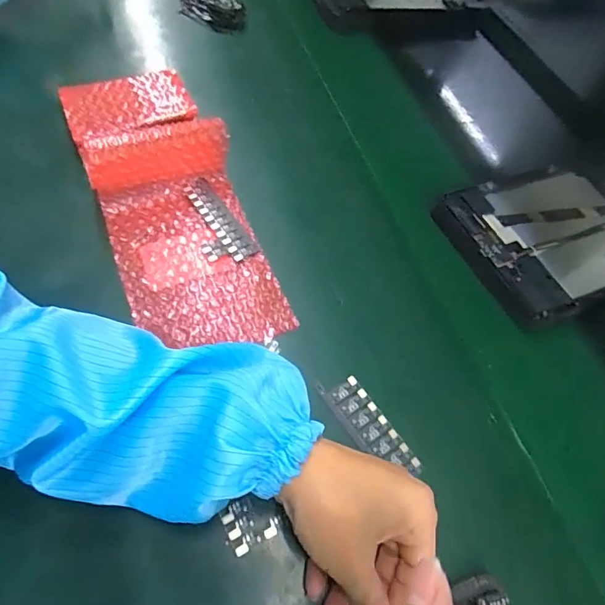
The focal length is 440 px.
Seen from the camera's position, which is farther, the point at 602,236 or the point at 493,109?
the point at 493,109

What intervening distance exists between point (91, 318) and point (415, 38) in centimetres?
62.9

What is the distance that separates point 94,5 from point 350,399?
636 mm

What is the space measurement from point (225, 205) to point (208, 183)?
3.3cm

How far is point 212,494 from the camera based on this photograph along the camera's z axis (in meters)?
0.209

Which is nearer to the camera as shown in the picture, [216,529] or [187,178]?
[216,529]

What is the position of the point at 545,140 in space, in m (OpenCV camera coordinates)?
(0.419, -0.280, 0.760)

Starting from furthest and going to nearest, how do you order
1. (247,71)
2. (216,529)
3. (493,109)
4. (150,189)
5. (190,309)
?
(247,71) → (493,109) → (150,189) → (190,309) → (216,529)

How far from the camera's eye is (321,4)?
64.8 cm

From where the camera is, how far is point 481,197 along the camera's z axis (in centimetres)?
44.0

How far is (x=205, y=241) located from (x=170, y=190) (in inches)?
2.65

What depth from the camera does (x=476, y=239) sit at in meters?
0.399

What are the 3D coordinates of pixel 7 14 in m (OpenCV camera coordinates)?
(-0.365, -0.356, 0.545)

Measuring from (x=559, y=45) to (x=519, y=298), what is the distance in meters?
0.665

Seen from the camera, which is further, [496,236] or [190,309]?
[496,236]

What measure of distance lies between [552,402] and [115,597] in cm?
39.7

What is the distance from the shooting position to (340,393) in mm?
330

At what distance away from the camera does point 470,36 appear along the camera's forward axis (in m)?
0.646

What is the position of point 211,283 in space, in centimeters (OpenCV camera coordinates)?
(-7.7, -1.6, 37.1)

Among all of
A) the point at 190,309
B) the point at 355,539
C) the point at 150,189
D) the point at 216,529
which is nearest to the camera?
the point at 355,539

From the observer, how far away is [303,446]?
8.95 inches

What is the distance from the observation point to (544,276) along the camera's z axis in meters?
0.387

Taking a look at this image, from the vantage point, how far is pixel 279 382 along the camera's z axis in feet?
0.835
